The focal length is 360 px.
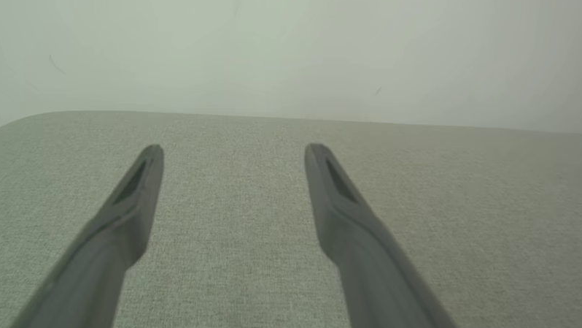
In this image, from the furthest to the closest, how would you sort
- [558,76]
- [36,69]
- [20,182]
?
[558,76]
[36,69]
[20,182]

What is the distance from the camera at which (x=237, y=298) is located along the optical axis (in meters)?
0.24

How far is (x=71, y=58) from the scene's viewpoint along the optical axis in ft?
1.86

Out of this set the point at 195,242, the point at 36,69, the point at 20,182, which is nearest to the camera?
the point at 195,242

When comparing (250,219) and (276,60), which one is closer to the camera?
(250,219)

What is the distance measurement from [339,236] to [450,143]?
17.26 inches

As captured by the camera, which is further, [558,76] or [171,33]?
[558,76]

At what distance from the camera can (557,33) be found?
68.7 cm

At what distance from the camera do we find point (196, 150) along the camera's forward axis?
1.259ft

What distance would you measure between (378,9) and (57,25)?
55.2cm

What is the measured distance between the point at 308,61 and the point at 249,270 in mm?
468

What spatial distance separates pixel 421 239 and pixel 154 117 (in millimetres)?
343

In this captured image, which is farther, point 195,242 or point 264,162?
point 264,162

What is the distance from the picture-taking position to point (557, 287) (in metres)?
0.29

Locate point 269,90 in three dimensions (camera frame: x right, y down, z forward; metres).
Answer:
(-0.039, -0.137, 0.653)

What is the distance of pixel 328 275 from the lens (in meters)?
0.26

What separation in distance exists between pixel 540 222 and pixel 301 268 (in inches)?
9.13

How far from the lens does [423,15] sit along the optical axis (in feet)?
2.08

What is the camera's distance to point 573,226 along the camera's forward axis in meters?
0.35

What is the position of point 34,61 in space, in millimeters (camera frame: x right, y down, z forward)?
(-458, -184, 557)

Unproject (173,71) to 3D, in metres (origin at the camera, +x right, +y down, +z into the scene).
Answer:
(-0.209, -0.168, 0.607)

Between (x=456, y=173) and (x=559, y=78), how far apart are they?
0.49 meters

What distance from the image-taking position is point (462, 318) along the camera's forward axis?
25.3 centimetres
